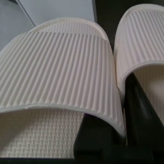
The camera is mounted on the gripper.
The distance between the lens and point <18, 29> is 118 cm.
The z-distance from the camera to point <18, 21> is 121 cm.
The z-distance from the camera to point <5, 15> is 127 cm.
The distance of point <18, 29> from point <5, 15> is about 20 cm.
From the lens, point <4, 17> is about 127 cm away.
